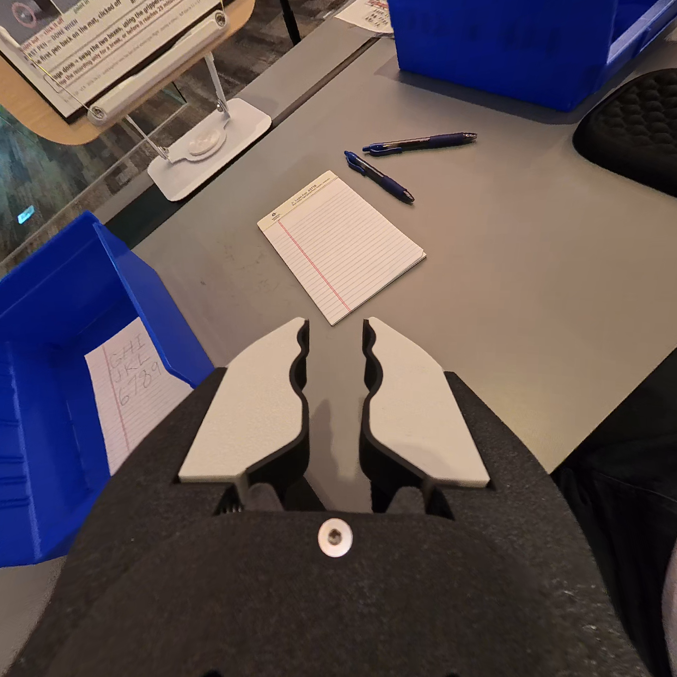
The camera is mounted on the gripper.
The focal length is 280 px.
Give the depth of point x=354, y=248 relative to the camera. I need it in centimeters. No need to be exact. Around 34 cm.
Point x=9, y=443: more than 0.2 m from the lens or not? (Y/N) Y.
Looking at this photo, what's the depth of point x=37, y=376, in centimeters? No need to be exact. Around 36 cm.
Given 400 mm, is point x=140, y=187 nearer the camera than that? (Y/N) N.
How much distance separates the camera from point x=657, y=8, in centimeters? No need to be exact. Around 28 cm.
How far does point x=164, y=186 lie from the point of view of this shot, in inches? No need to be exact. Around 20 in.
